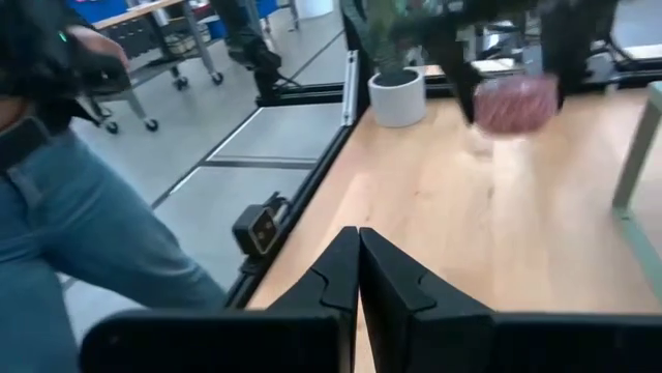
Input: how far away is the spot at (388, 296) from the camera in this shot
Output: 71 mm
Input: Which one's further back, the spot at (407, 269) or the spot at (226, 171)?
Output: the spot at (226, 171)
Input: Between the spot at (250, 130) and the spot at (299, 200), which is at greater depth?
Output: the spot at (250, 130)
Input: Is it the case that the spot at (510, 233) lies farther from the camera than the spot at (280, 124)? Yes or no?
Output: no
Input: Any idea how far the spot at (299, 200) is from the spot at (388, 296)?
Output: 413 mm
